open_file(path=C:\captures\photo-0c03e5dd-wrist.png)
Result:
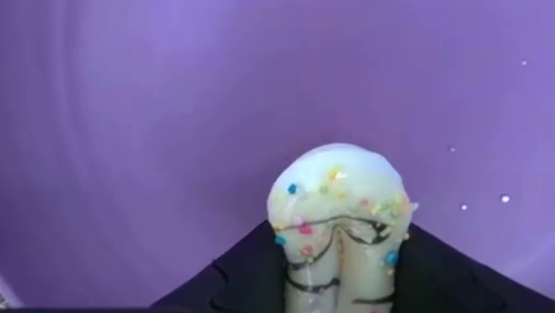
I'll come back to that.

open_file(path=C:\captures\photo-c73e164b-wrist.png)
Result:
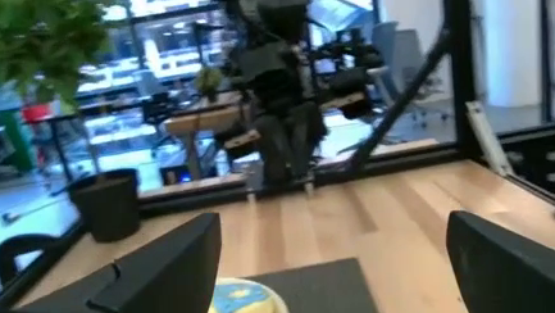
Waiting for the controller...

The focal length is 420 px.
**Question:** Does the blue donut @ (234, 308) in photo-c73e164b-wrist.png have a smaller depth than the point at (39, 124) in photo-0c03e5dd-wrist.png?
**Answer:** No

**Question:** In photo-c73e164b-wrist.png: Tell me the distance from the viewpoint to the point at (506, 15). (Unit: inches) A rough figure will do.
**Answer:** 141 inches

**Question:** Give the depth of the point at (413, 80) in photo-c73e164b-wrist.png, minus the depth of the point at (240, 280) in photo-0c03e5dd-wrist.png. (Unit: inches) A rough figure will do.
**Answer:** 27 inches

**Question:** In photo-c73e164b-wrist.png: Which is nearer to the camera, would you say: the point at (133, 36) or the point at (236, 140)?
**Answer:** The point at (236, 140)

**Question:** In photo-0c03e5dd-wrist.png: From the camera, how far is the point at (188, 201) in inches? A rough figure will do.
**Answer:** 4 inches

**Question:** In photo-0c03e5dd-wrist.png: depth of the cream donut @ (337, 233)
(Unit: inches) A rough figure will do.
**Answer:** 3 inches

